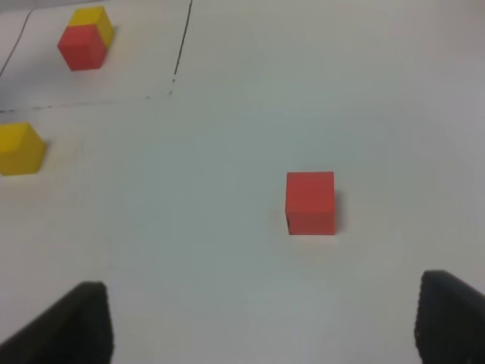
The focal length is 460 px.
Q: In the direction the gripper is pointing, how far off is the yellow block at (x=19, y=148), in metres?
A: Approximately 0.357 m.
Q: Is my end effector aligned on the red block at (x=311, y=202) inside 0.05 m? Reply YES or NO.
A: NO.
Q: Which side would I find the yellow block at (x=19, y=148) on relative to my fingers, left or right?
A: Left.
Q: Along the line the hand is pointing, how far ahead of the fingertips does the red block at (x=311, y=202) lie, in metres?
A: Approximately 0.240 m.
